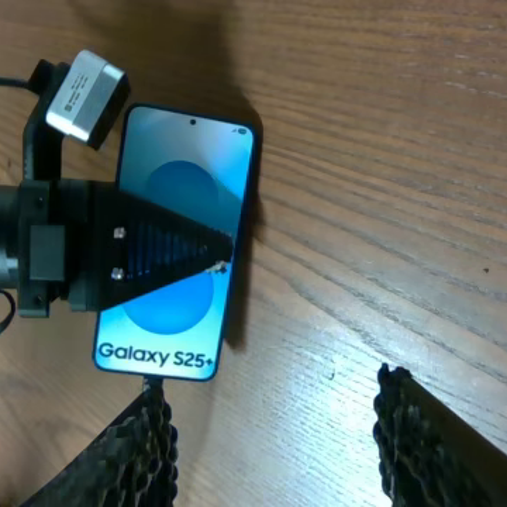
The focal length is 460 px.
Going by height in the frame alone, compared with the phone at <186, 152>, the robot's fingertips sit lower.
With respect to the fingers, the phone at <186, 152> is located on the left.
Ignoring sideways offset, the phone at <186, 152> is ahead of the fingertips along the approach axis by 18.6 centimeters.
